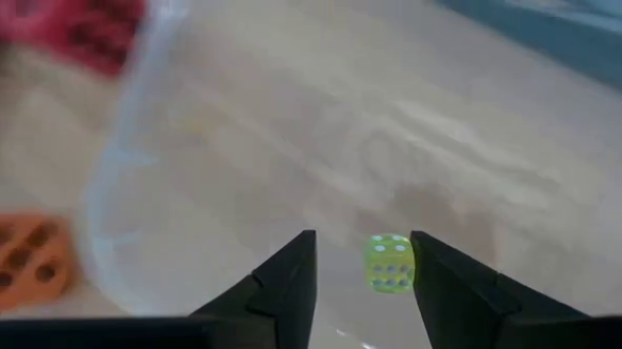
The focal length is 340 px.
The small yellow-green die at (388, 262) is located 0.8 cm from the end effector's fingertips.
